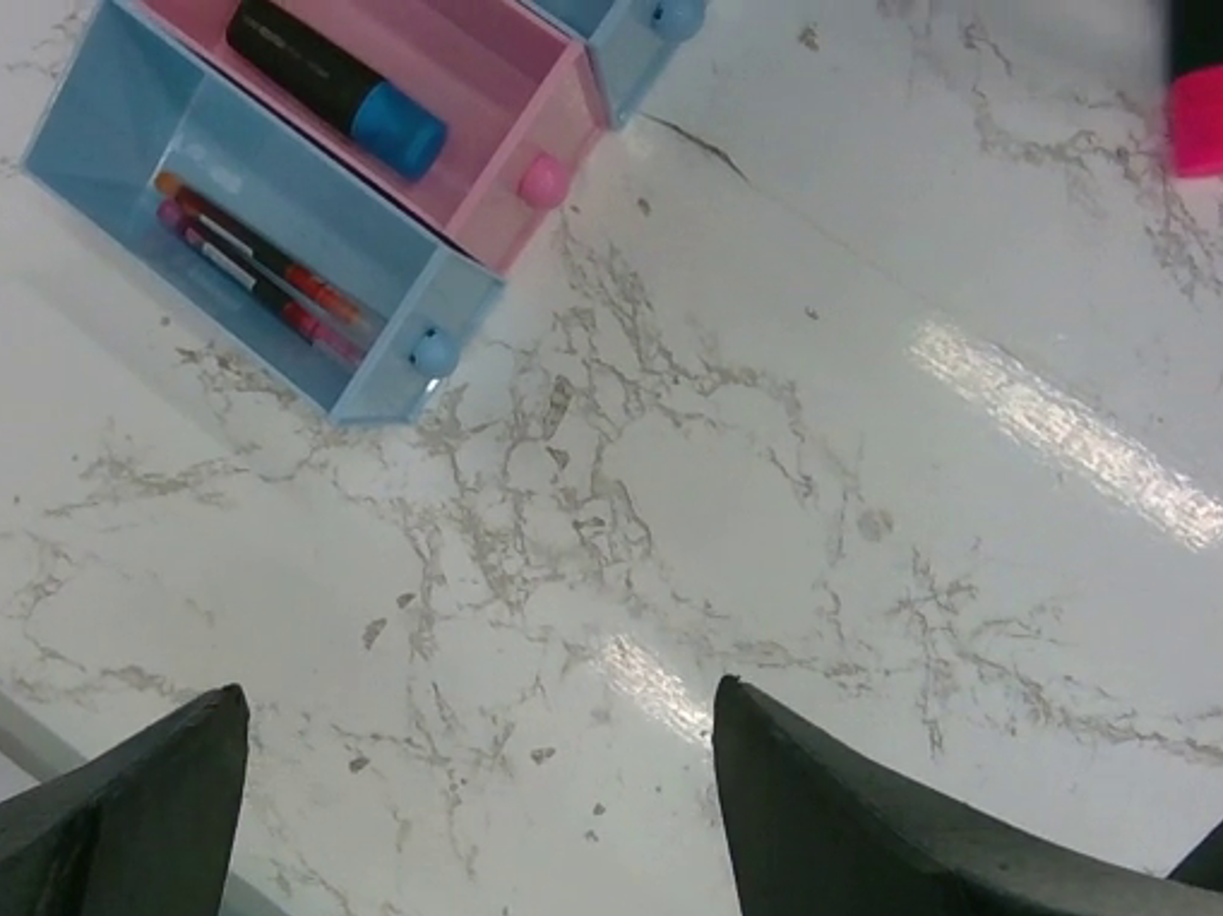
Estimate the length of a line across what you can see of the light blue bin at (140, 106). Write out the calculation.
Physical size ≈ 18.2 cm
Edges: (64, 82), (449, 374)
Size in pixels = sqrt((449 - 64)^2 + (374 - 82)^2) = 483 px
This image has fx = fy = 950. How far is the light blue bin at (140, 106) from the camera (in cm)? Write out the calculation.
Distance from the camera = focal length * physical size / size in pixels = 950 * 18.2 / 483 = 35.8 cm
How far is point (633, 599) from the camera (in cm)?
39.4
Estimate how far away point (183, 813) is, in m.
0.116
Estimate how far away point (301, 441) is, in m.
0.420
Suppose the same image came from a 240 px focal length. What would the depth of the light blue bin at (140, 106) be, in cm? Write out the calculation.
Distance from the camera = focal length * physical size / size in pixels = 240 * 18.2 / 483 = 9.0 cm
